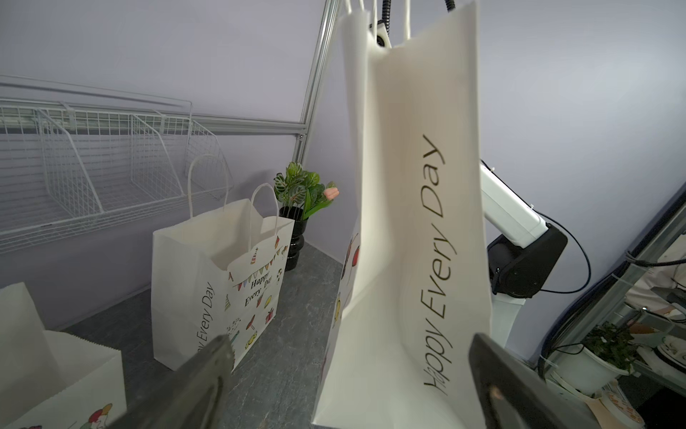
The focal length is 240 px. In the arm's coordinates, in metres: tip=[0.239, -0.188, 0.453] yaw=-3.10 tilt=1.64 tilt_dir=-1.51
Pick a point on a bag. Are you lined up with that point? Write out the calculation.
Bag: pixel (60, 374)
Where the gripper would land if lowered straight down: below the image
Error right in the image ≈ -0.217 m
Error up in the image ≈ 0.081 m
Image right, in the arm's axes = (cos(yaw), sin(yaw)) = (cos(-3.10), sin(-3.10)) = (-0.999, -0.042)
Image up, in the arm's axes = (-sin(yaw), cos(yaw)) = (0.042, -0.999)
Move = error right * image right + error up * image up = -0.217 * (-0.999, -0.042) + 0.081 * (0.042, -0.999) = (0.220, -0.072) m
Target = tip + move = (0.239, -0.188) + (0.220, -0.072) = (0.459, -0.260) m
Distance to move = sqrt(0.220^2 + (-0.072)^2) = 0.231 m
Lined up (within 0.02 m)? 0.231 >= 0.02, so no
